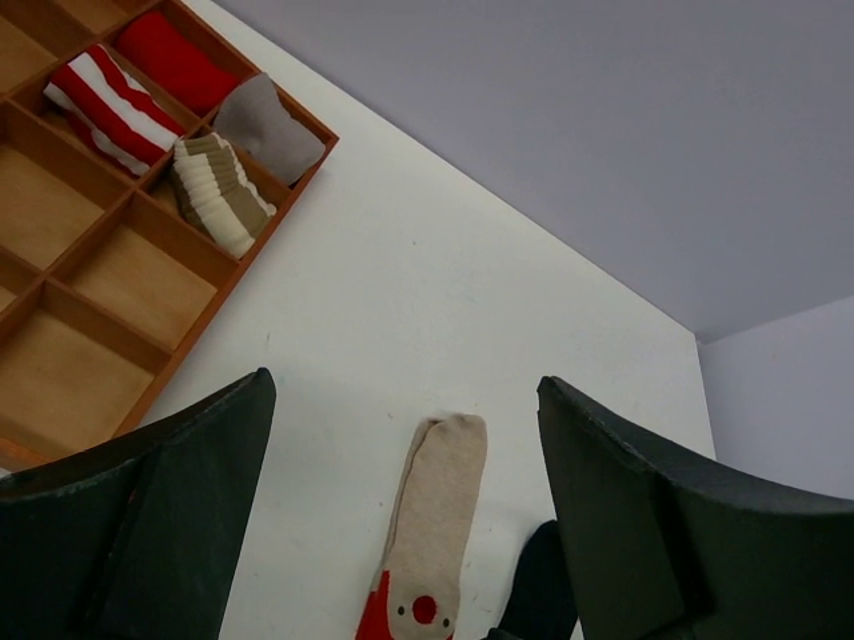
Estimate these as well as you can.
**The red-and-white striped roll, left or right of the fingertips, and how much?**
Centering the tool tip on the red-and-white striped roll calls for a sideways translation of 0.214 metres to the left.

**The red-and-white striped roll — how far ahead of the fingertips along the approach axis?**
For the fingertips to be even with the red-and-white striped roll, the arm must advance 0.256 metres.

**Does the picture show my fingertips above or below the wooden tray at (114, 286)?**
In the picture, the fingertips are below the wooden tray at (114, 286).

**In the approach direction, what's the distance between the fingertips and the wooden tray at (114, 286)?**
Depth-wise, along the approach, the wooden tray lies in front of the fingers by 0.163 metres.

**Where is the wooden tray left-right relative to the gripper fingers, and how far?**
Relative to the jaws, the side-to-side position of the wooden tray is 0.211 metres to the left.

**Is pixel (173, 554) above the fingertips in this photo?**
No.

